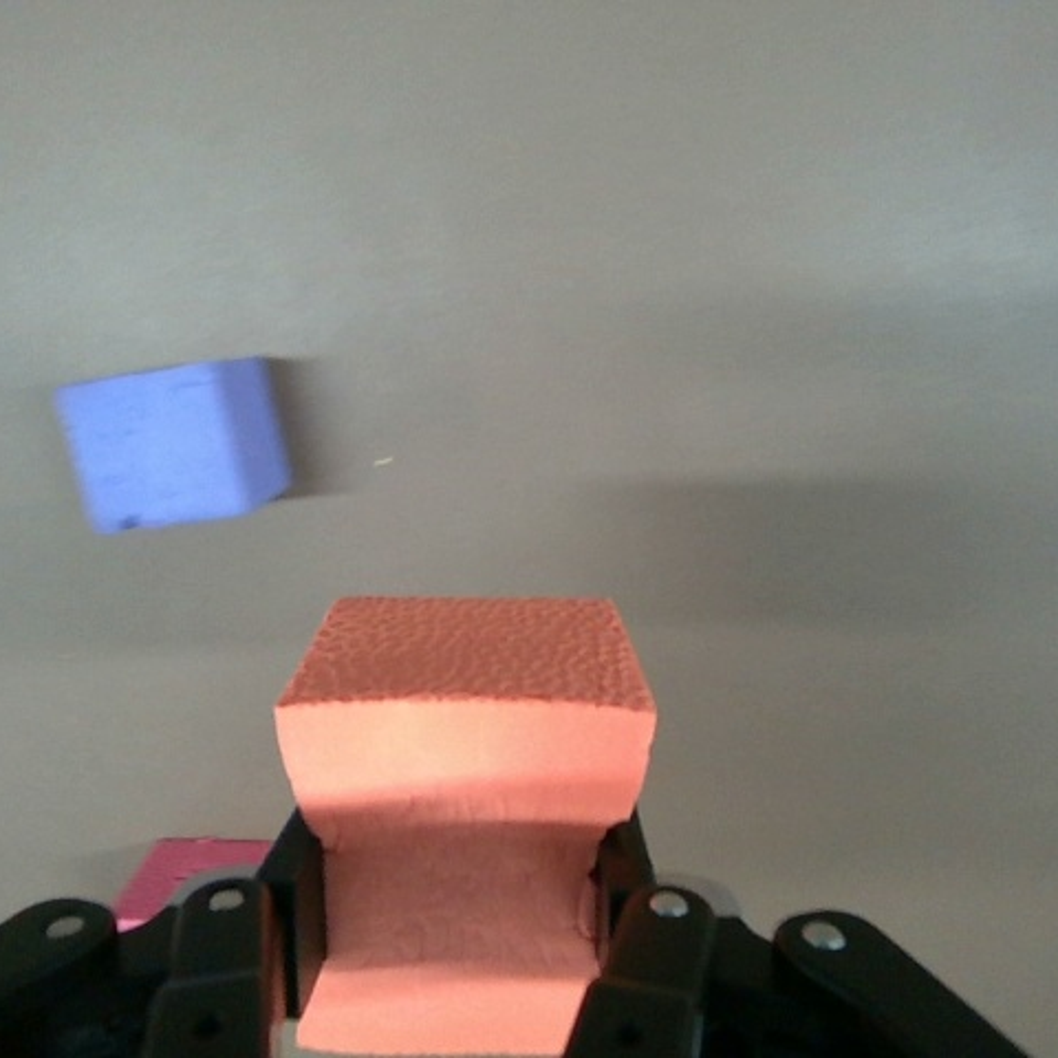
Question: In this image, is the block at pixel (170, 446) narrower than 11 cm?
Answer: yes

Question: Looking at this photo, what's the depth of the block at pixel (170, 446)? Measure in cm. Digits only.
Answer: 31.6

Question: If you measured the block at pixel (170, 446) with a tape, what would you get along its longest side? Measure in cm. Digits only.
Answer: 8.2

